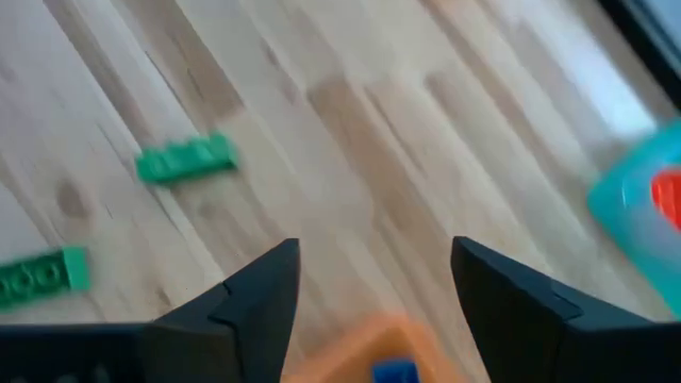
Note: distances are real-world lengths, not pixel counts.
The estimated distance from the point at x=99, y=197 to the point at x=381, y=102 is 24 centimetres.
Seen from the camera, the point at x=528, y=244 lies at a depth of 30 centimetres.
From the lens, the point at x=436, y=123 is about 30 centimetres away.
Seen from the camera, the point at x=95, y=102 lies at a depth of 28 centimetres.
